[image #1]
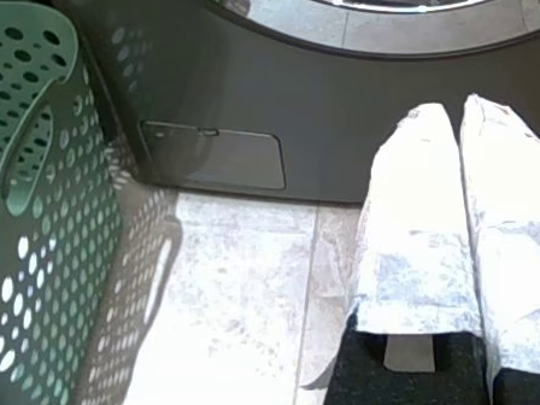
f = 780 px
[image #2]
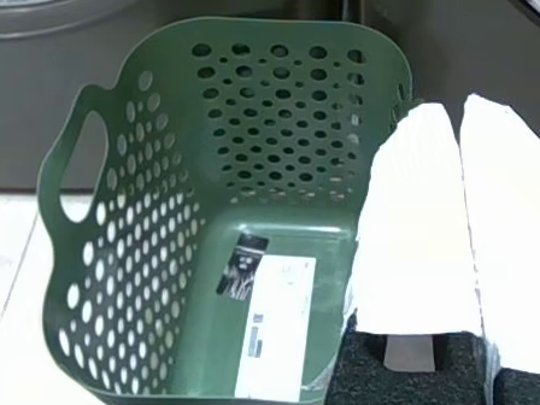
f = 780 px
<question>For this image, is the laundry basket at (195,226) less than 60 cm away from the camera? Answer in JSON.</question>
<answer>{"answer": false}</answer>
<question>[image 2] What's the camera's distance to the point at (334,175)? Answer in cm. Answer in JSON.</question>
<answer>{"answer_cm": 94.1}</answer>
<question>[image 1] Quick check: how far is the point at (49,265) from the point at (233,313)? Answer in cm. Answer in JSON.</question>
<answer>{"answer_cm": 25.5}</answer>
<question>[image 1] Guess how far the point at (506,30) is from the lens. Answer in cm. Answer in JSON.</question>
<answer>{"answer_cm": 68.7}</answer>
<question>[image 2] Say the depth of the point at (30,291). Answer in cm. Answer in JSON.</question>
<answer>{"answer_cm": 99.7}</answer>
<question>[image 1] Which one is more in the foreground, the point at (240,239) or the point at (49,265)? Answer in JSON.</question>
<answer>{"answer": "point at (49,265)"}</answer>
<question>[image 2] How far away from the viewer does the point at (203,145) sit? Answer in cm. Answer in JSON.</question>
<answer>{"answer_cm": 92.0}</answer>
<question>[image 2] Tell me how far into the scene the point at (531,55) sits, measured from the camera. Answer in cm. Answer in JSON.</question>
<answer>{"answer_cm": 74.1}</answer>
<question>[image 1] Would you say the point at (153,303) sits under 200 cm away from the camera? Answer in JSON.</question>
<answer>{"answer": true}</answer>
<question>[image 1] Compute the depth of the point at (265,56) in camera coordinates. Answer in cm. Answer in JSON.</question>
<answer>{"answer_cm": 79.4}</answer>
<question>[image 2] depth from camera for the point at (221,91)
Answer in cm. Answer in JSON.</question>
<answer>{"answer_cm": 86.4}</answer>
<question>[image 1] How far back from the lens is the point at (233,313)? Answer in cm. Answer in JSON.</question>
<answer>{"answer_cm": 94.8}</answer>
